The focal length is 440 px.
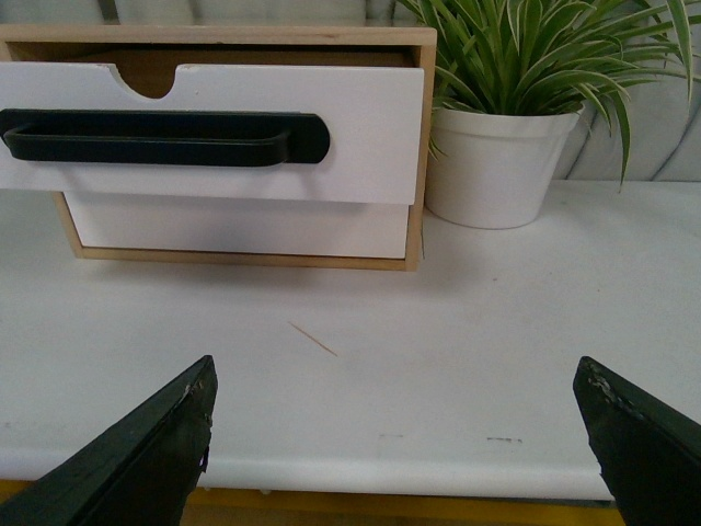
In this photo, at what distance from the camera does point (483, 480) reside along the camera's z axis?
24.9 centimetres

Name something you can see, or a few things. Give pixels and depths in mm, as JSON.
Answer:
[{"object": "potted plant", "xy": [498, 164], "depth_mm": 463}]

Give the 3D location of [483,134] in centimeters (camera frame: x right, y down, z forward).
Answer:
(13.5, -13.6, 44.2)

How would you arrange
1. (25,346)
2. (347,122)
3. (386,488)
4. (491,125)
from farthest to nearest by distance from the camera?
(491,125) → (25,346) → (347,122) → (386,488)

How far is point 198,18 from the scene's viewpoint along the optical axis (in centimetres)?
56.6

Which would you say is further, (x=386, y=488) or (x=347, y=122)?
(x=347, y=122)

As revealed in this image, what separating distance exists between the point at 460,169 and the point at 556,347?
0.226 metres

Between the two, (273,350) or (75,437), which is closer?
(75,437)

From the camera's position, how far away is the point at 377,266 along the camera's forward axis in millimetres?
437

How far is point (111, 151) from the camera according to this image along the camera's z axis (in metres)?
0.276

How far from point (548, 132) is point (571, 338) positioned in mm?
217

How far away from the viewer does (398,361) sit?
328mm

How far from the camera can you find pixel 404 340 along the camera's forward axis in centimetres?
34.9

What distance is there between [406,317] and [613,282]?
0.708 ft

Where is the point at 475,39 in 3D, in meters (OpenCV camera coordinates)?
(0.130, -0.239, 0.452)

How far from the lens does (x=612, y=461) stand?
0.087m

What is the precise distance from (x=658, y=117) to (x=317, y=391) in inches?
24.17

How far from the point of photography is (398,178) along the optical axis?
28.7 centimetres
